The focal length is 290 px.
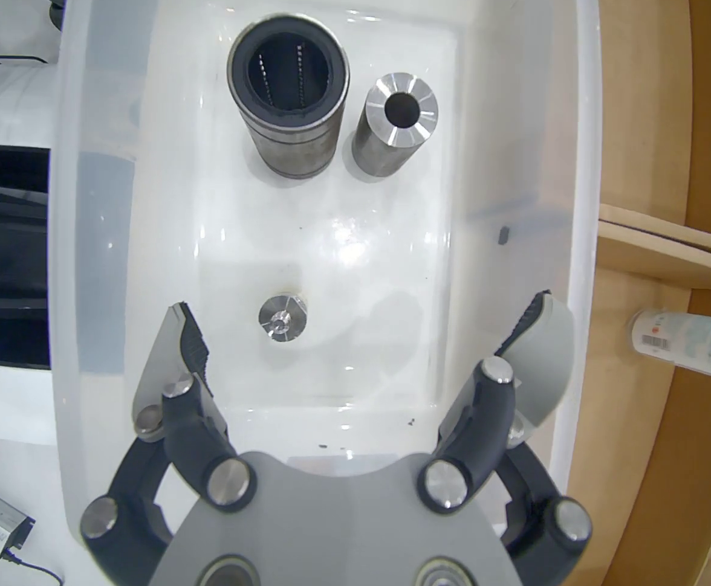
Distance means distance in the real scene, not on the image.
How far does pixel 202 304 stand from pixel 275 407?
0.285ft

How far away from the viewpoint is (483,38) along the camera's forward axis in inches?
6.70

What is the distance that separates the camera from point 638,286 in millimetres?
228

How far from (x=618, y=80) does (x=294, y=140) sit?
0.886 ft

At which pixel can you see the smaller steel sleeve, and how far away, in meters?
(392, 125), 0.142 meters

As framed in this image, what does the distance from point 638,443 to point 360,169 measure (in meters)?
0.341

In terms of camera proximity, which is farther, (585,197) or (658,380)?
(658,380)

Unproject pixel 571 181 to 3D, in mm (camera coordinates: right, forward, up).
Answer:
(86, 111, 44)

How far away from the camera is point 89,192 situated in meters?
0.095

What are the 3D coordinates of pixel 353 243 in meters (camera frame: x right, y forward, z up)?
(-0.002, 0.198, 0.033)

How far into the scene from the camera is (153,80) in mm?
168

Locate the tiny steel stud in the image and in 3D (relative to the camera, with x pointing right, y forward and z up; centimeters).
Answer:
(282, 318), at (-4.0, 15.3, -1.4)

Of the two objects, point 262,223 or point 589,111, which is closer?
point 589,111

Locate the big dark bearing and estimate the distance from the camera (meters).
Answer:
[287, 115], 0.118 meters

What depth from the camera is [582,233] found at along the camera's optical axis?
0.111m

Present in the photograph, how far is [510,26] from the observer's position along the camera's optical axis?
0.145m

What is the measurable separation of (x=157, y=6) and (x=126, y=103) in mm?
105

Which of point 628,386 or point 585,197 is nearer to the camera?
point 585,197

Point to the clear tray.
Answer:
[577,159]

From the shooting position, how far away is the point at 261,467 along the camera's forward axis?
0.200 feet

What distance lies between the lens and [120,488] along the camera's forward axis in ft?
0.234
